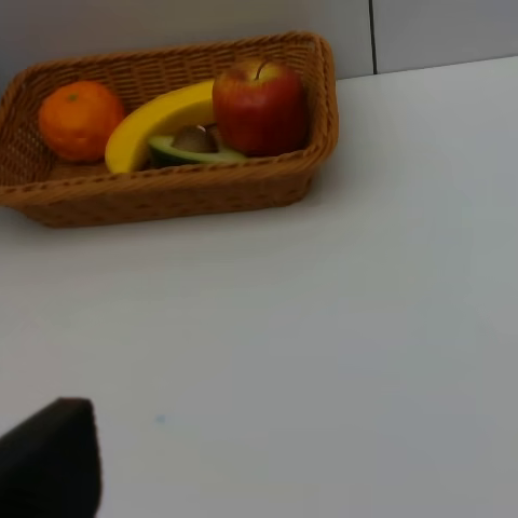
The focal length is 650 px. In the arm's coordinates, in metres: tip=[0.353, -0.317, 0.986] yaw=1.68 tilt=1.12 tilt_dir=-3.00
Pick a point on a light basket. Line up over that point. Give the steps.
Light basket: pixel (154, 200)
Going straight down, the gripper lands: below the image
Error right in the image ~ -0.164 m
Error up in the image ~ 0.323 m
Image right, in the arm's axes = (cos(yaw), sin(yaw)) = (cos(1.68), sin(1.68)) = (-0.109, 0.994)
Image up, in the arm's axes = (-sin(yaw), cos(yaw)) = (-0.994, -0.109)
Move = error right * image right + error up * image up = -0.164 * (-0.109, 0.994) + 0.323 * (-0.994, -0.109) = (-0.303, -0.198) m
Goal = tip + move = (0.353, -0.317) + (-0.303, -0.198) = (0.050, -0.515) m
Distance to move = sqrt((-0.303)**2 + (-0.198)**2) = 0.362 m
Lined up already (within 0.02 m)? 0.362 >= 0.02, so no
